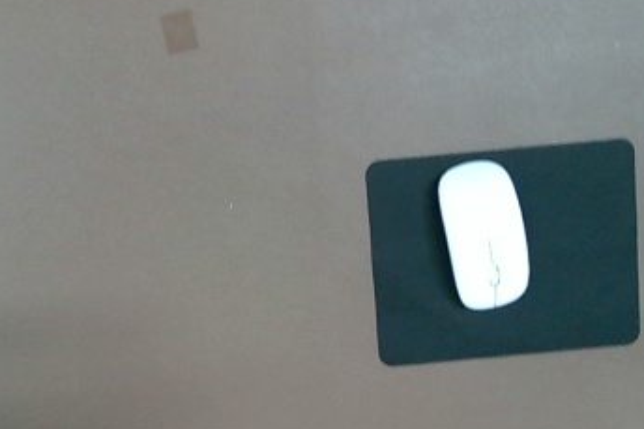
| the white mouse depth | 54 centimeters |
| required jaw opening for the white mouse | 6 centimeters |
| length estimate for the white mouse | 11 centimeters |
